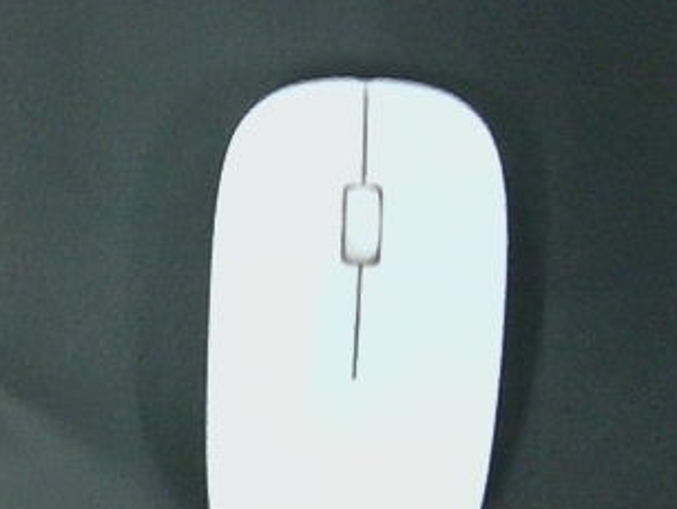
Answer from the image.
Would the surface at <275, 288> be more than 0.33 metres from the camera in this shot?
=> No.
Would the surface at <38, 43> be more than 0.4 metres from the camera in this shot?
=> No.
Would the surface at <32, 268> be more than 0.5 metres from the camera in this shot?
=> No.
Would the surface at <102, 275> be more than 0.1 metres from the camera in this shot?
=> Yes.
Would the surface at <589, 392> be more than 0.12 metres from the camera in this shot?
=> Yes.
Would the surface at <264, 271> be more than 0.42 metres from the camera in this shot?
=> No.
